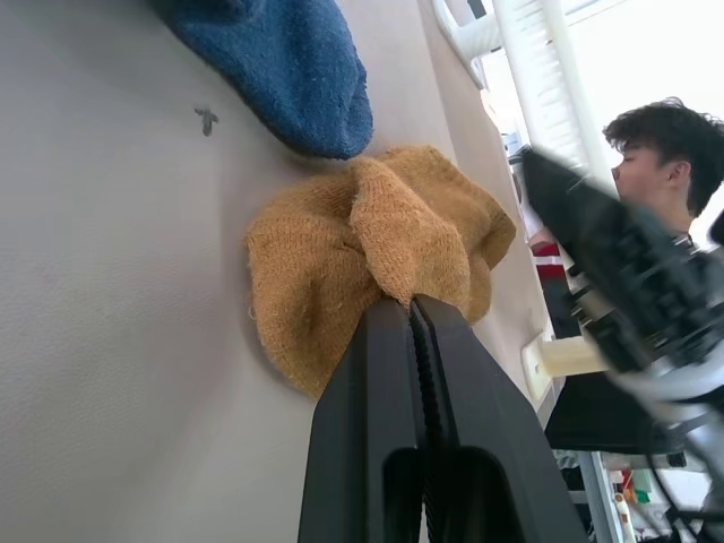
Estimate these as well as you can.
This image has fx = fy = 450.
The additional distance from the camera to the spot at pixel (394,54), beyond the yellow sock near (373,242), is 174 millimeters.
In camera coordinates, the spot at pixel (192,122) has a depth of 111 millimeters.
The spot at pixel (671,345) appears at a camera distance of 171 millimeters.
